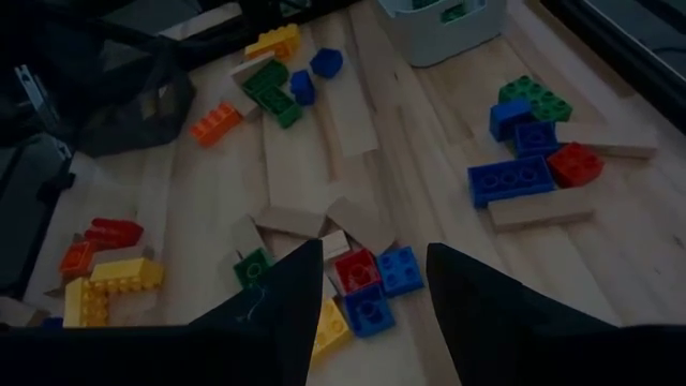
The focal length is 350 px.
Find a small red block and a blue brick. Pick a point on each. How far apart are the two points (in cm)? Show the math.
Small red block: pixel (575, 164), depth ≈ 29.2 cm
Blue brick: pixel (399, 268), depth ≈ 28.9 cm
Offset across the image ≈ 17.2 cm
Depth offset = 29.2 - 28.9 = 0.3 cm
Distance = √(offset across the image² + depth offset²) = √(17.2² + 0.3²) = 17.2 cm
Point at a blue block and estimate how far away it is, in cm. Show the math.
Position in the image: (510, 178)
Opposite edges: (471, 188), (550, 174)
Size in pixels = √((550 - 471)² + (188 - 174)²) = 80 px
Physical size ≈ 6.5 cm
Distance = focal length × physical size / size in pixels = 350 × 6.5 / 80 = 28.4 cm
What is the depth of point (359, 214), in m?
0.34
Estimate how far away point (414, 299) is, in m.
0.29
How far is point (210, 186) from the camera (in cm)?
43.3
